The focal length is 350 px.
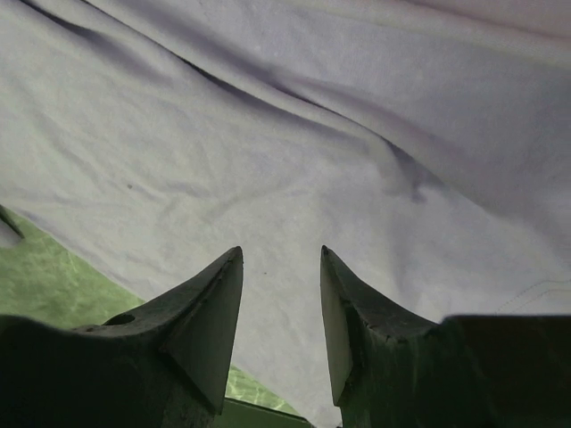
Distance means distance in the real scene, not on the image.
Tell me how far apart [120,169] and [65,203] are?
0.081 metres

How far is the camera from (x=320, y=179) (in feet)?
0.642

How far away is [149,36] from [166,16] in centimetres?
1.6

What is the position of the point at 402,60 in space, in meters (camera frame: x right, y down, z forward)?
(0.048, -0.066, 0.152)

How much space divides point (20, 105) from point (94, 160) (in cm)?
6.4

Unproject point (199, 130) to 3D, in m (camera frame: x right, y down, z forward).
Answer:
(-0.055, -0.048, 0.206)

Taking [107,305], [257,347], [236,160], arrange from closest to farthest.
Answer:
[236,160] → [257,347] → [107,305]

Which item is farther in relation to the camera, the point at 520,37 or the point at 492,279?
the point at 492,279

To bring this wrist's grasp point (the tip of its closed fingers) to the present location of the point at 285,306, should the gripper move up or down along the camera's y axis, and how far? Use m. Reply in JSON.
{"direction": "down", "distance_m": 0.051}

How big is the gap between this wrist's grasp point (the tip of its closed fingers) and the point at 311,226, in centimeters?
6.8

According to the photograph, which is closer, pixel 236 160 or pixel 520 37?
pixel 520 37

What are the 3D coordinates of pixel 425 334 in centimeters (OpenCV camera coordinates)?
(1.5, 1.4, 3.9)

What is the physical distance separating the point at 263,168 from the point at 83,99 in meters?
0.127

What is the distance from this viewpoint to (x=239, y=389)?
1.139 ft

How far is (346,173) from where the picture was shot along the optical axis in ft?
0.619

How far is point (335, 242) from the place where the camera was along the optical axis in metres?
0.214

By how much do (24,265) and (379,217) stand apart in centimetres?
37.4

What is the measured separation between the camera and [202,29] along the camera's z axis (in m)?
0.174

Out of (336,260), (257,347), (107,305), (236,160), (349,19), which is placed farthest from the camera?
(107,305)

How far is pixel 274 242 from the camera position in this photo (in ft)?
0.758

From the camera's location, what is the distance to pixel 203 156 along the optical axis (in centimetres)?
21.4

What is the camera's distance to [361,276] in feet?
0.726

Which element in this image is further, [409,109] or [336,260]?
[409,109]

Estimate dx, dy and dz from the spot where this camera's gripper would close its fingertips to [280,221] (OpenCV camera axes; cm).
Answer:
(-0.2, -1.3, 7.1)

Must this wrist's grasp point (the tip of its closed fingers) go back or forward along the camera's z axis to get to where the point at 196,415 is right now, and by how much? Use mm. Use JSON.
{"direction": "back", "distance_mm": 66}

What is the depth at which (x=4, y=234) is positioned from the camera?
1.125 ft

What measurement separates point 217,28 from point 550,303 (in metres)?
0.226
